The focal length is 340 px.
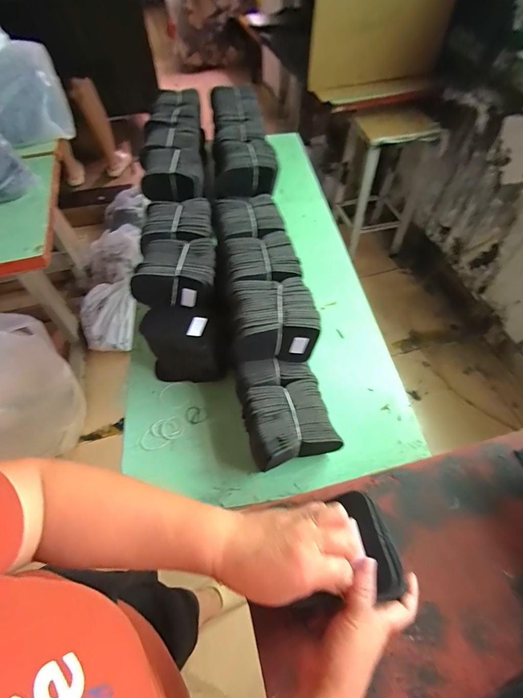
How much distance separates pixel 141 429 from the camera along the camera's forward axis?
61.8cm

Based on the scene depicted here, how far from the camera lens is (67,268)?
5.426ft

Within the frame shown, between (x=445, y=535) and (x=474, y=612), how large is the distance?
0.082 m

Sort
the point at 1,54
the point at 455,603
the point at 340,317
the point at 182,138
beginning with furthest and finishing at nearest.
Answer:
the point at 1,54
the point at 182,138
the point at 340,317
the point at 455,603

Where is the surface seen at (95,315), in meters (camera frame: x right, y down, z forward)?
(-0.749, -0.154, 1.552)

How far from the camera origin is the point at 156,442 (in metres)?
0.605

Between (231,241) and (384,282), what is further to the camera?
(384,282)

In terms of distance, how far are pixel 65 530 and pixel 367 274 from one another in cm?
187.6

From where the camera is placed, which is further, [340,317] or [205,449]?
[340,317]

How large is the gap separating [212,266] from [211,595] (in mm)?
980

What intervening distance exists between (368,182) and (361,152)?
22.2 centimetres

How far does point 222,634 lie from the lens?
3.225ft

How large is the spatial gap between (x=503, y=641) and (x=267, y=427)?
14.36 inches

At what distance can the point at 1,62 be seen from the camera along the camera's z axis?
101.9cm

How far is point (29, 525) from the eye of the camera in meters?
0.302

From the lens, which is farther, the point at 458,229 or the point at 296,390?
the point at 458,229

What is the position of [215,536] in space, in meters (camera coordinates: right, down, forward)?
(-0.042, 0.173, 0.316)

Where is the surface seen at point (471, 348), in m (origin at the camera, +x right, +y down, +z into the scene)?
(0.945, -0.003, 1.548)

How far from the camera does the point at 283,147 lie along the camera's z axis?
1116 millimetres

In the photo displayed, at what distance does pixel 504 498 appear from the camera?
47.2 cm

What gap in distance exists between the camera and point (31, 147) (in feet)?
3.751

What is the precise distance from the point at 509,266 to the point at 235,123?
117.5 cm

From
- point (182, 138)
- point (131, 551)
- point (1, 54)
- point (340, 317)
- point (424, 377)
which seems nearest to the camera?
point (131, 551)
